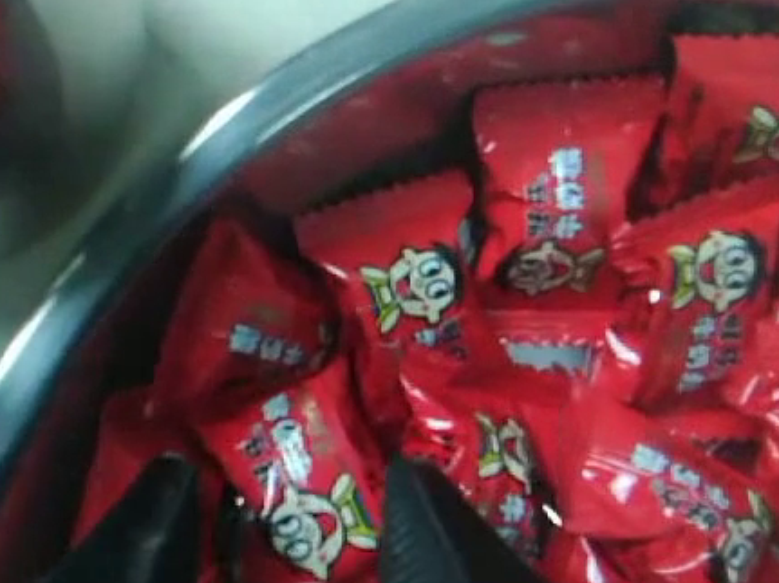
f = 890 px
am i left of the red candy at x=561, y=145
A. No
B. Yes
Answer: B
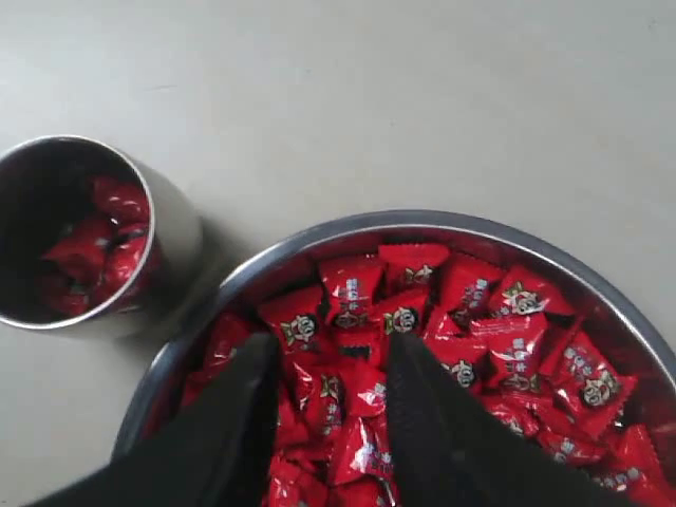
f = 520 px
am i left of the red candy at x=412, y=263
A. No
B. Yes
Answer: B
